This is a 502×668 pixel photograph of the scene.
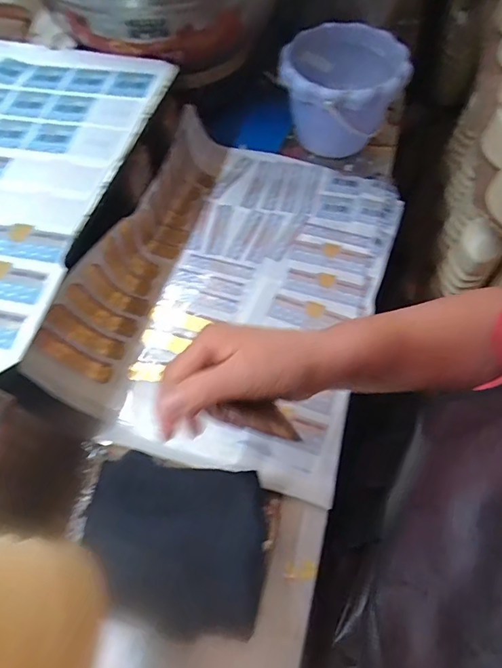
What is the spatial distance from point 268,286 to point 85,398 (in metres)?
0.24

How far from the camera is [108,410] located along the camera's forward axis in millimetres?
459

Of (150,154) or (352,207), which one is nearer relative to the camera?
(150,154)

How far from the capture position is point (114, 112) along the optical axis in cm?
47.9

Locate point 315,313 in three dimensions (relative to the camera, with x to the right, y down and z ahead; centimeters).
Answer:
(7.3, -2.3, 50.2)

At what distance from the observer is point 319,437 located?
0.44m

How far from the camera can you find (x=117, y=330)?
500 millimetres

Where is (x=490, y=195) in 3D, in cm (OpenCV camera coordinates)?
(32.8, -19.0, 60.8)

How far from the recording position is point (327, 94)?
518 millimetres

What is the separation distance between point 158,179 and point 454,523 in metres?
0.45

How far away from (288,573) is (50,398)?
281 mm

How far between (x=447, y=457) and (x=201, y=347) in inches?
6.88

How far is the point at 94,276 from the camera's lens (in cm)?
48.9

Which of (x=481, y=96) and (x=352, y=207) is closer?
(x=352, y=207)

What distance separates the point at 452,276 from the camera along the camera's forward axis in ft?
2.35

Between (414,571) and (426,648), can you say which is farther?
(414,571)

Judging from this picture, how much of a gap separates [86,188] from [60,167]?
46 mm

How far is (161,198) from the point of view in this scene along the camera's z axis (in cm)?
54.5

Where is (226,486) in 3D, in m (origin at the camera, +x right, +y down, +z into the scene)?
(-0.020, 0.127, 0.369)

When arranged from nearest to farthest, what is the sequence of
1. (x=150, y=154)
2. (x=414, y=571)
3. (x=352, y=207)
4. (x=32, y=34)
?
1. (x=414, y=571)
2. (x=150, y=154)
3. (x=352, y=207)
4. (x=32, y=34)

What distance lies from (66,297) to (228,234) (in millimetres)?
212

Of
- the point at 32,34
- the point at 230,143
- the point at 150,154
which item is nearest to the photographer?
the point at 150,154

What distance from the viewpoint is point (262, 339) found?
300 millimetres
